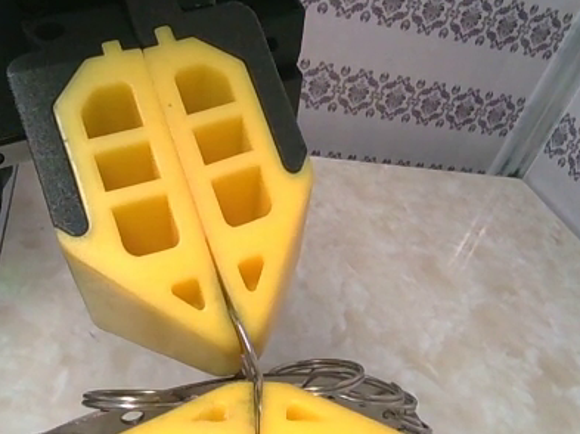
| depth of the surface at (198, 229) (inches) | 4.2 |
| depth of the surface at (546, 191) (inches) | 35.8 |
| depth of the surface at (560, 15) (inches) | 32.2 |
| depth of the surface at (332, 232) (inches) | 25.4 |
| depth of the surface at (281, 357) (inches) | 18.9 |
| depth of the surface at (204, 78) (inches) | 4.7 |
